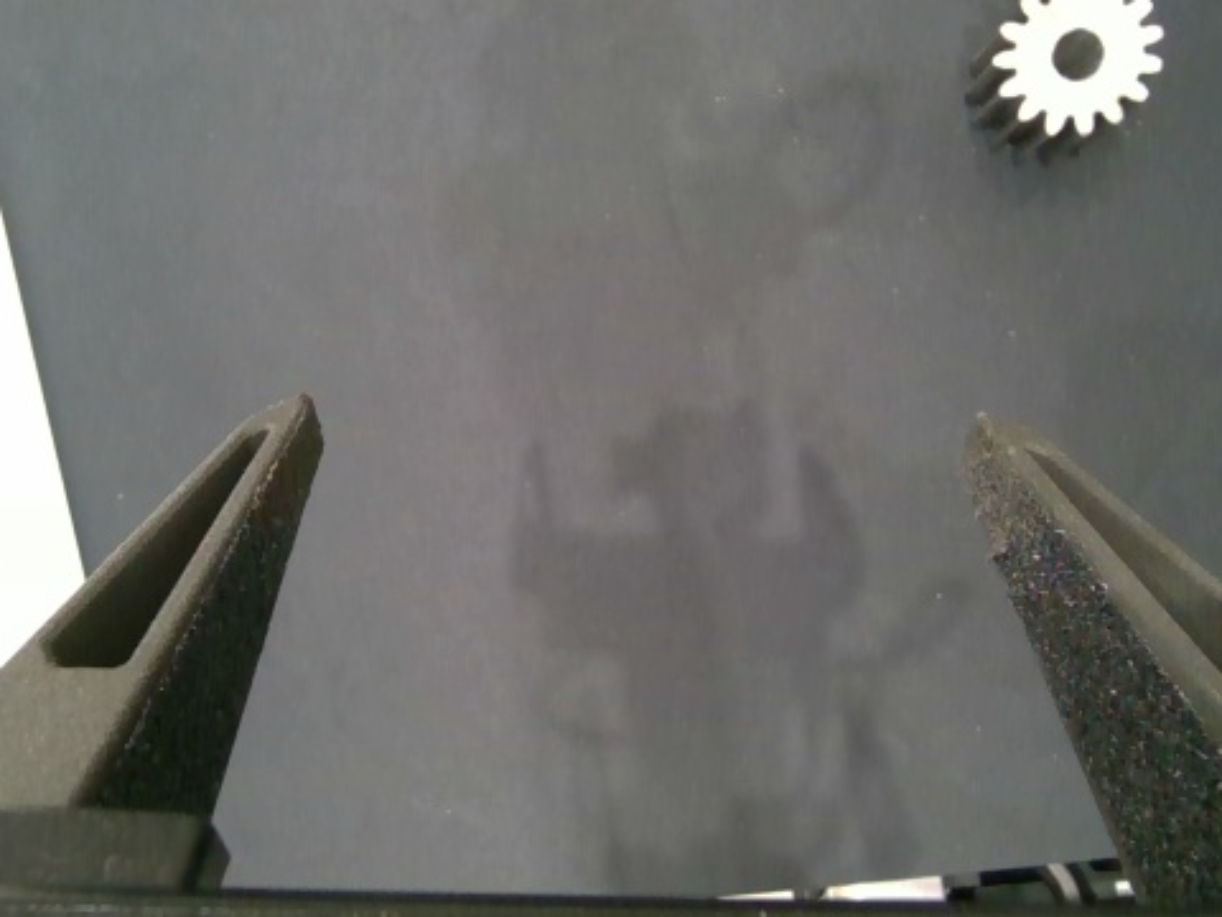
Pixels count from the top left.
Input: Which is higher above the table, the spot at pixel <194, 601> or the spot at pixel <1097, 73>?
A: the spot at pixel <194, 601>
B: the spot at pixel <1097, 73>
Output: A: the spot at pixel <194, 601>
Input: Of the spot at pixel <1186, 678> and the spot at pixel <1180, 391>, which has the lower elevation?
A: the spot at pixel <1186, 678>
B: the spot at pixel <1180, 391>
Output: B: the spot at pixel <1180, 391>
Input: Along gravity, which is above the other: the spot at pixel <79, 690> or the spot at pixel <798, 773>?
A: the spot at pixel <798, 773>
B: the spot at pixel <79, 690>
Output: B: the spot at pixel <79, 690>
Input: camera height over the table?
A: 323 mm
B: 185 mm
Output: A: 323 mm
